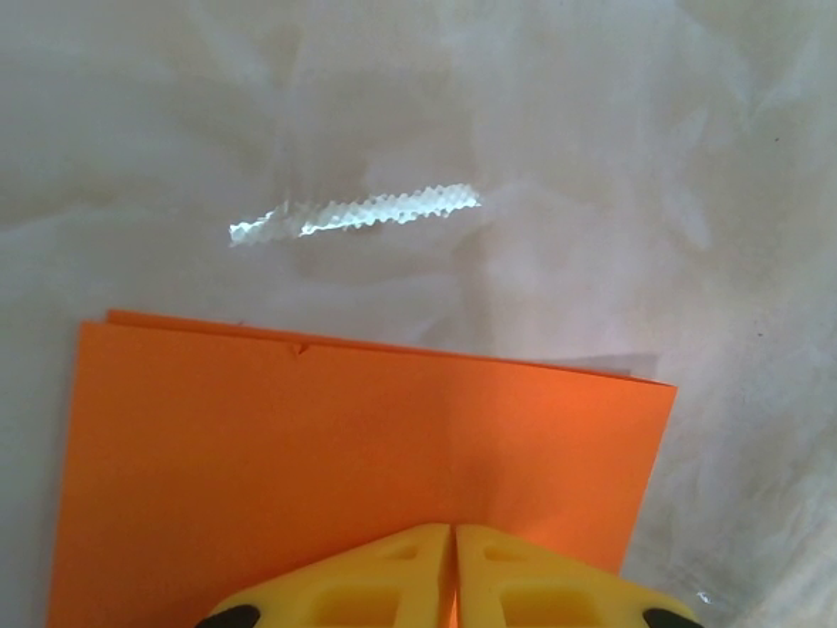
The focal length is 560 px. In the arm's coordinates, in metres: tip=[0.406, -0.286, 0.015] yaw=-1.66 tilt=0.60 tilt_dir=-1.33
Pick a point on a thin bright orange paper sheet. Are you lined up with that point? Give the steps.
Thin bright orange paper sheet: at (238, 455)
Where the gripper would land if lowered straight down: (450, 549)
Offset right in the picture ≈ -0.031 m
Offset up in the picture ≈ 0.025 m
Picture right, in the arm's axes = (cos(yaw), sin(yaw)) = (cos(-1.66), sin(-1.66)) = (-0.089, -0.996)
Picture up, in the arm's axes = (-sin(yaw), cos(yaw)) = (0.996, -0.089)
Move = offset right × picture right + offset up × picture up = -0.031 × (-0.089, -0.996) + 0.025 × (0.996, -0.089) = (0.028, 0.029) m
New position = tip + move = (0.406, -0.286) + (0.028, 0.029) = (0.434, -0.257) m
Distance to move = √(0.028² + 0.029²) = 0.040 m
Lined up (within 0.02 m)? 0.040 ≥ 0.02, so no
